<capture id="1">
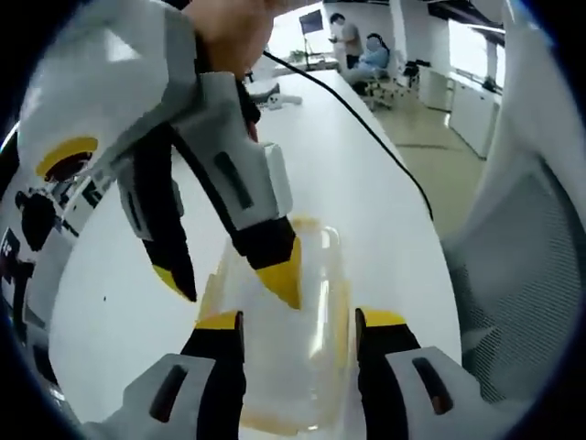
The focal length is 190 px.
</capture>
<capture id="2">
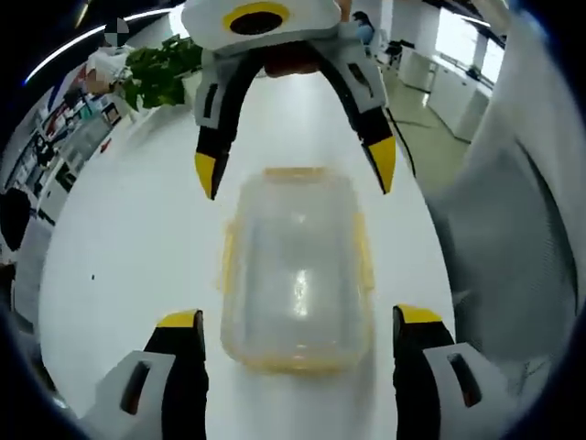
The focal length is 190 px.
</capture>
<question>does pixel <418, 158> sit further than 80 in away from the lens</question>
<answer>no</answer>
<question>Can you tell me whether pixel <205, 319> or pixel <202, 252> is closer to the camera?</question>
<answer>pixel <205, 319></answer>
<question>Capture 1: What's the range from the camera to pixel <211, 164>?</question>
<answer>2.8 in</answer>
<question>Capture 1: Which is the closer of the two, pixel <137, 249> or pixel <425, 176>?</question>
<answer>pixel <137, 249></answer>
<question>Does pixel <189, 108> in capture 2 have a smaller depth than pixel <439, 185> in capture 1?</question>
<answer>yes</answer>
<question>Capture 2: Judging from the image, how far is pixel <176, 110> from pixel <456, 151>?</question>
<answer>100.3 in</answer>
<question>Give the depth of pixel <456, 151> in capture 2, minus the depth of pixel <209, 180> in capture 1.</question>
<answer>59.4 in</answer>
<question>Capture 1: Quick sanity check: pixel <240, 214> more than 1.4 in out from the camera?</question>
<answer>yes</answer>
